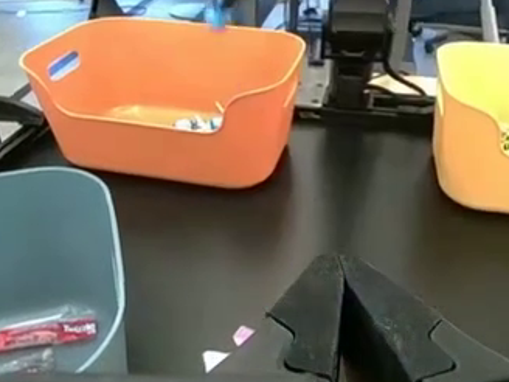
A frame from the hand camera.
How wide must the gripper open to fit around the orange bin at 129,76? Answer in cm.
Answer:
That'd be about 26.5 cm.
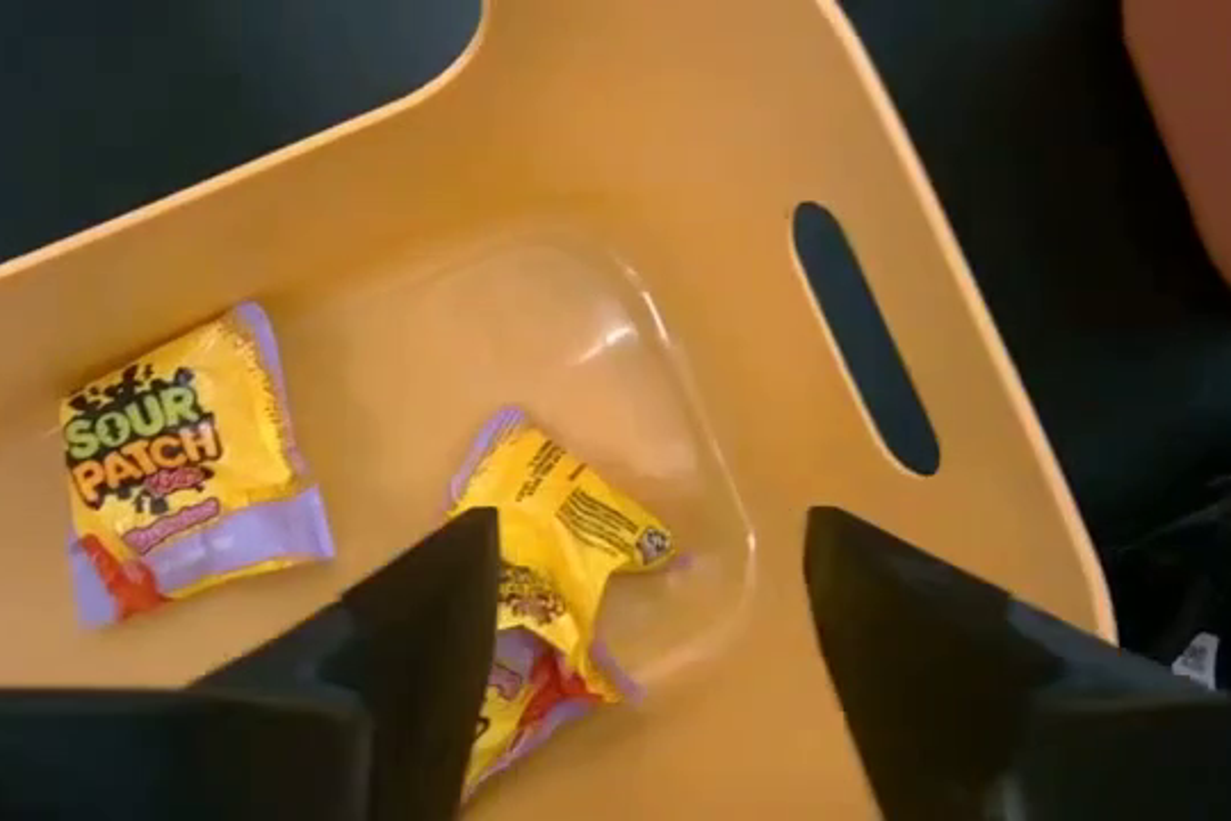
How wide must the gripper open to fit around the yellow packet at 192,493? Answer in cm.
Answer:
That'd be about 6.1 cm.
